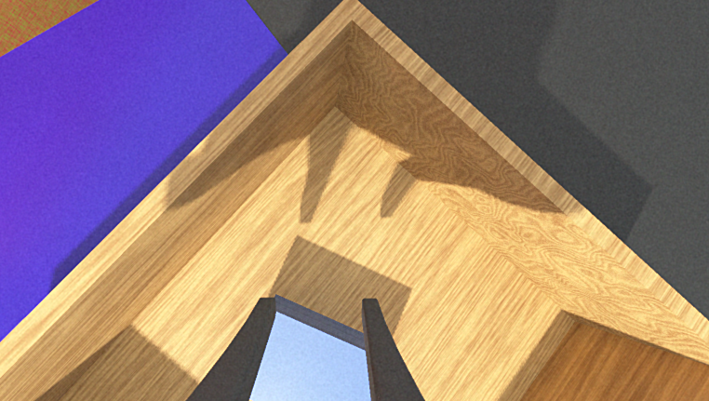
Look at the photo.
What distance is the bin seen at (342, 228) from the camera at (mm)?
179 millimeters.

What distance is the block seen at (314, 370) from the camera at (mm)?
138 millimeters.

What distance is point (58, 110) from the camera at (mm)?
166 millimeters.

